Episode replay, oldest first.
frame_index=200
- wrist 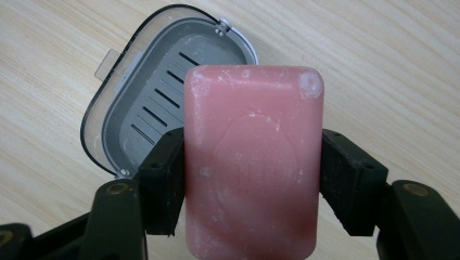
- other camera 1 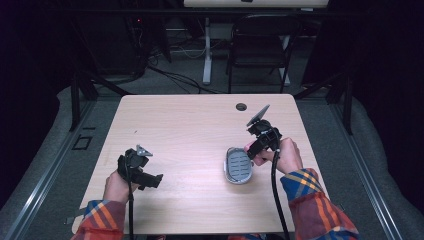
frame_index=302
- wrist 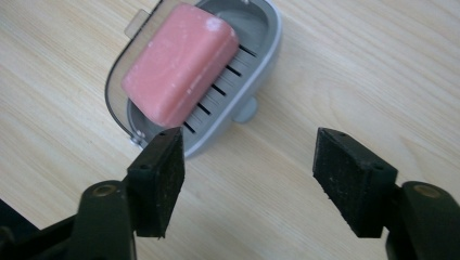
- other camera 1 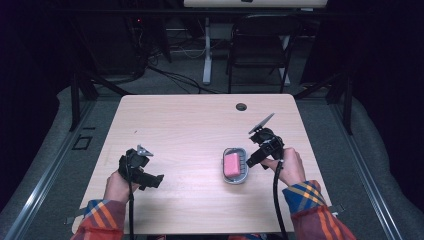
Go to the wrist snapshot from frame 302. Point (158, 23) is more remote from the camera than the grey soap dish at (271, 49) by 49 millimetres.
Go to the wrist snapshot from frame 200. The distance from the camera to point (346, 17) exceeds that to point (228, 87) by 118 millimetres.
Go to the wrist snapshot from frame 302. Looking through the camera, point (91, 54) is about 216 millimetres away.
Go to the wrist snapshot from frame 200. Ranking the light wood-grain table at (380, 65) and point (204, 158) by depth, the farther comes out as the light wood-grain table at (380, 65).
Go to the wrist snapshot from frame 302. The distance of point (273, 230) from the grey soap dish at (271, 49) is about 147 millimetres.
